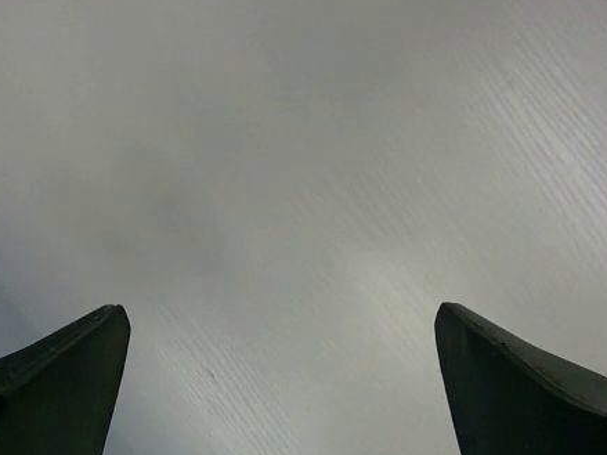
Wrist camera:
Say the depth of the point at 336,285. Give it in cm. 33.9 centimeters
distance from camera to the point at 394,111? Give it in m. 0.323 meters
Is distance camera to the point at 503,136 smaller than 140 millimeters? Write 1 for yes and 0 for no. 0
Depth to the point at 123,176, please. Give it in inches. 13.4 inches
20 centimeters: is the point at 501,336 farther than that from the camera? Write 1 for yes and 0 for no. 0
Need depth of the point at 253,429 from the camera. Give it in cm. 35.5 centimeters
